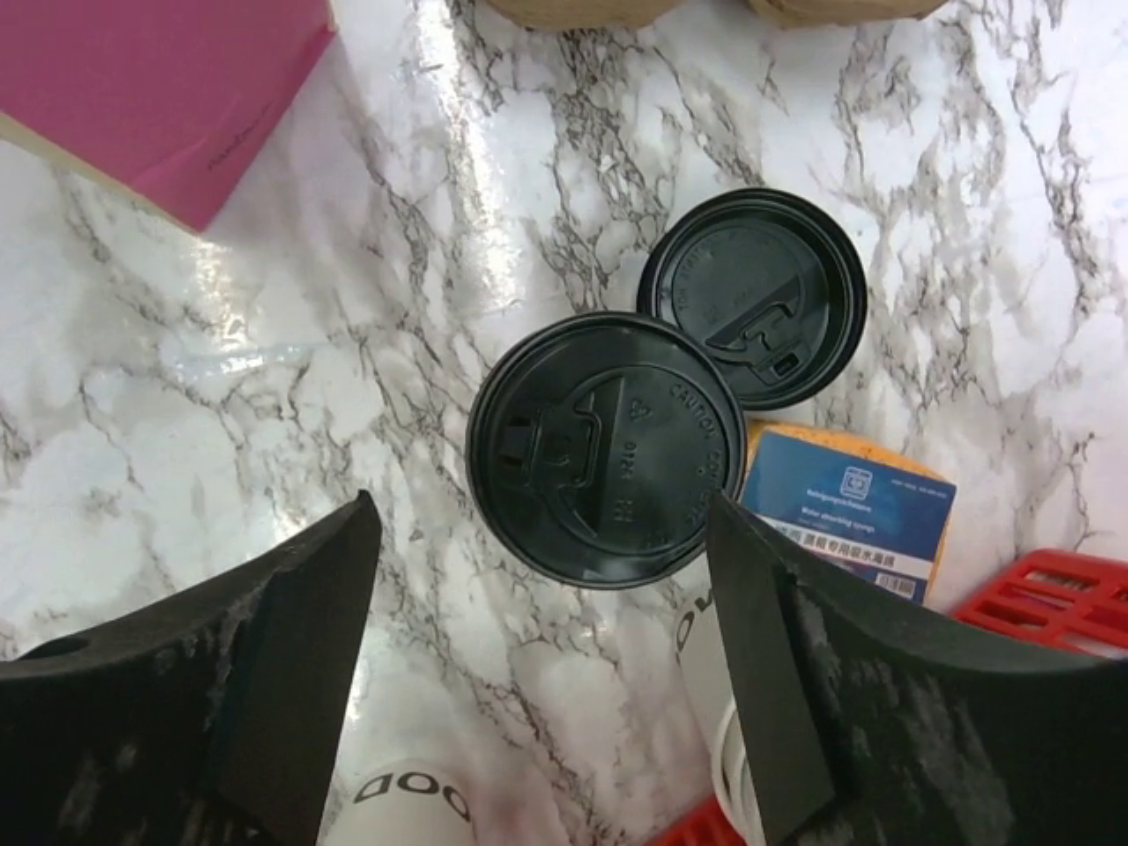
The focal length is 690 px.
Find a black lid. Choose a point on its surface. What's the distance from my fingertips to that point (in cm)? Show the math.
Where the fingertips would meet: at (540, 518), depth ≈ 14.9 cm
Black lid: at (605, 430), depth ≈ 21.4 cm
Forward = object depth - fingertip depth = 21.4 - 14.9 = 6.5 cm
Right of the fingertips ≈ 1.7 cm
Down from the fingertips ≈ -1.8 cm
Total distance = √(forward² + right² + down²) = √(6.5² + 1.7² + (-1.8)²) = 7.0 cm
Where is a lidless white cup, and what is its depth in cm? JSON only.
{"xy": [409, 806], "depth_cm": 29.7}
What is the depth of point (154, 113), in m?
0.211
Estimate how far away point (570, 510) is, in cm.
21.4
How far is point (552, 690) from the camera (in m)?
0.343
